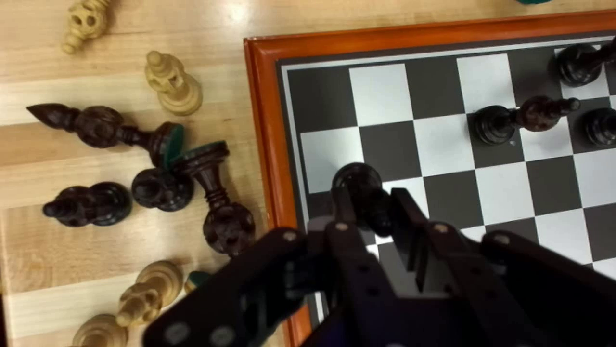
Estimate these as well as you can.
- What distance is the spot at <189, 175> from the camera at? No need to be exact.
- 21 centimeters.
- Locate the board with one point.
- <263, 120>
